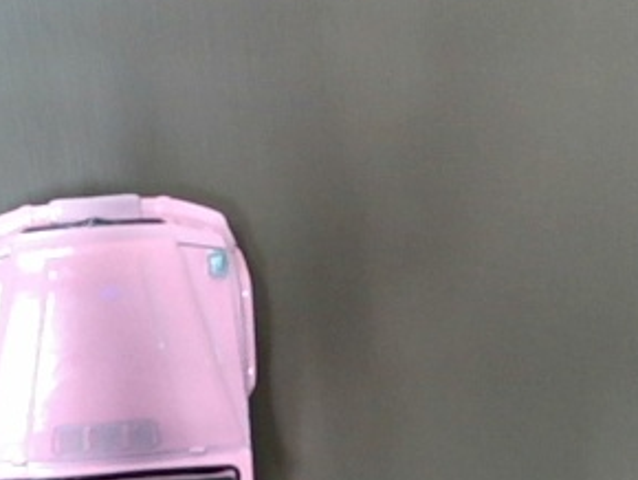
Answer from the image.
Query: Depth reading at the jeep at (x=100, y=360)? Use cm.
Result: Close to 12.6 cm.
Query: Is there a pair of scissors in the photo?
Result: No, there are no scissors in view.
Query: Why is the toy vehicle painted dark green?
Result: It's pink, not dark green.
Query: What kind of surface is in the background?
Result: A plain, dark grey surface.
Query: What is the distance between the camera and the surface at (x=218, y=384)? Use cm.
Result: Depth: 13.0 cm.
Query: Estimate how far the jeep at (x=100, y=360) lies from the surface at (x=218, y=384) in the physical scene. Use cm.
Result: Roughly 1.9 cm.
